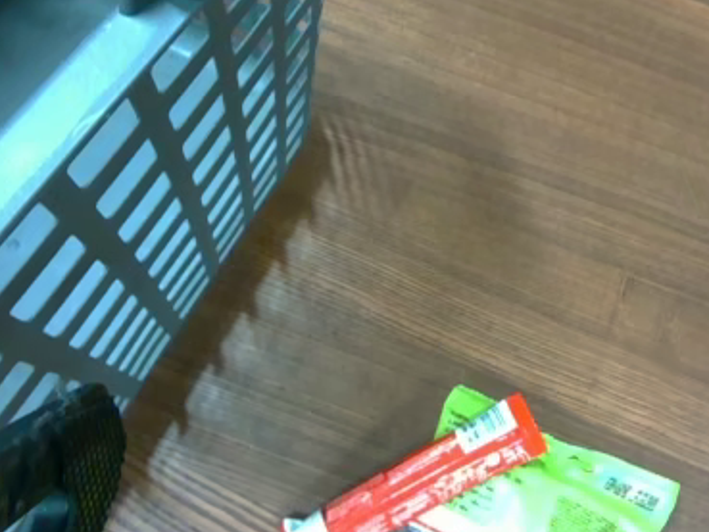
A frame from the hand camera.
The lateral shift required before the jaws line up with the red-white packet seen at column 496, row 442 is 3.3 centimetres right.
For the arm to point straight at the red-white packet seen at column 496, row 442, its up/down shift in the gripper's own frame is 19.5 centimetres down.
